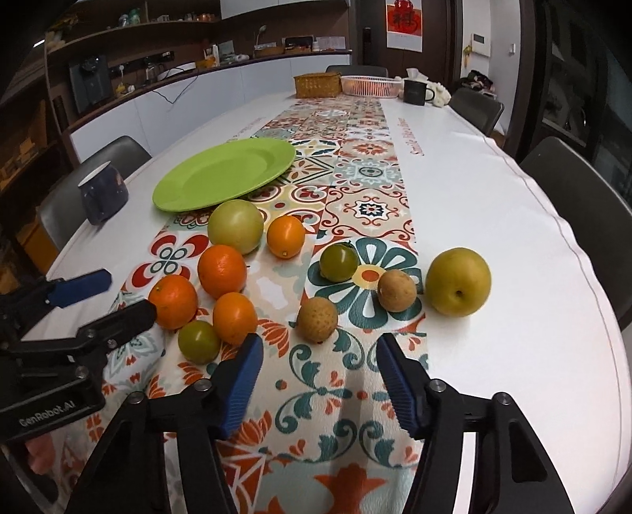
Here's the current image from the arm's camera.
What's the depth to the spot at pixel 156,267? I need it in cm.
21.0 cm
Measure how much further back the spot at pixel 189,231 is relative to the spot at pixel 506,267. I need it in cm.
5.6 cm
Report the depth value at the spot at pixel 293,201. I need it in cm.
26.1 cm
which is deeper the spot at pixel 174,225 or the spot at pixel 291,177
The spot at pixel 291,177
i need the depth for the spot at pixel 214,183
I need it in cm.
30.2 cm
